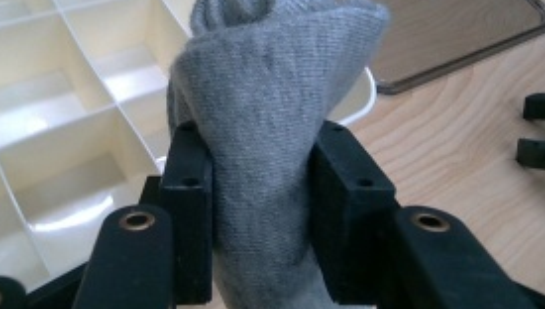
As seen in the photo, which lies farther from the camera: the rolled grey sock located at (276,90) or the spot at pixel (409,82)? The spot at pixel (409,82).
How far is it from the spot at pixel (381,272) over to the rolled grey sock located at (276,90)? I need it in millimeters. ~37mm.
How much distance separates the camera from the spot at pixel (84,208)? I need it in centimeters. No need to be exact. ~21cm.
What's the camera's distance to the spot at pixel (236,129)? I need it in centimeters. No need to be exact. ~8cm.
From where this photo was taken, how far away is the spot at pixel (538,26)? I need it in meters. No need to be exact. ~0.47m.
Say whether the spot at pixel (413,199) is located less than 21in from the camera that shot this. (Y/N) Y.
